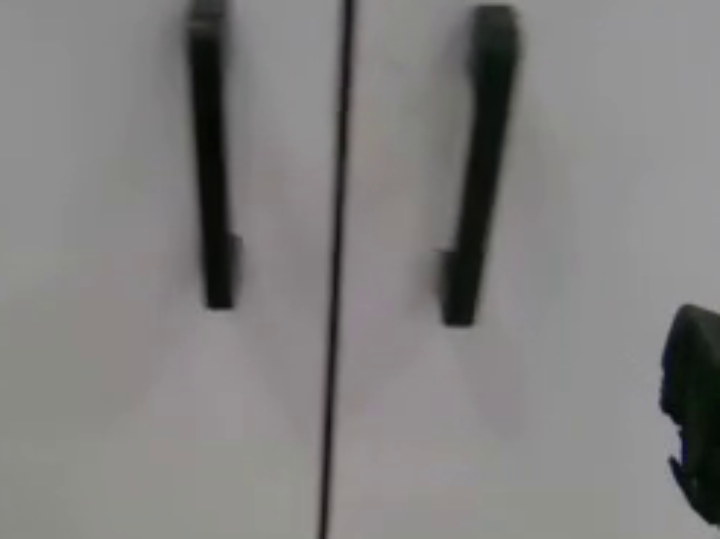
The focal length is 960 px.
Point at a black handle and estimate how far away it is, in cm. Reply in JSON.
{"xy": [493, 19], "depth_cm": 28.0}
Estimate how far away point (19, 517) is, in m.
0.462
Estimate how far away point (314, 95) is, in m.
0.318
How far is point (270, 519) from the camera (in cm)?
45.7
